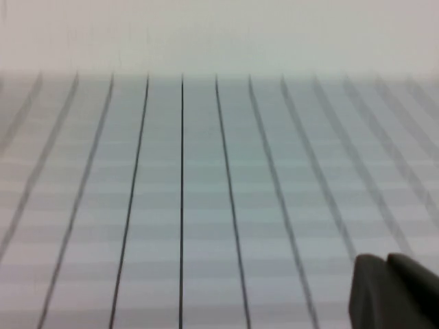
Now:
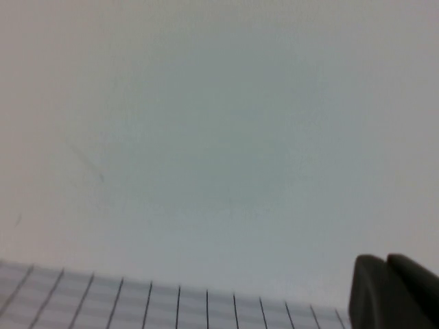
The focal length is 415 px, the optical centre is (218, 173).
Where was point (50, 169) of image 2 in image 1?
out of view
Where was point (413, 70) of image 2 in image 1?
out of view
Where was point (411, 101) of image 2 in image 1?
out of view
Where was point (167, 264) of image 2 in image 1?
[190, 29]
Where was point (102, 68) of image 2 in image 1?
out of view
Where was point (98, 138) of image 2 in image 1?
out of view
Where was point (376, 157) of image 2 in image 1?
out of view
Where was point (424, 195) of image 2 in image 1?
out of view
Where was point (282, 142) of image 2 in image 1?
out of view
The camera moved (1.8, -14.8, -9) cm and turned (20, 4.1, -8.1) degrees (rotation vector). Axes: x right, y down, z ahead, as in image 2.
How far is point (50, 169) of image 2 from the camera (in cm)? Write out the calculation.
In image 1: out of view, so can't triangulate
Estimated depth: about 62.8 cm
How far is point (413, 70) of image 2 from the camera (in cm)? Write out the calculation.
In image 1: out of view, so can't triangulate
Estimated depth: about 61.5 cm
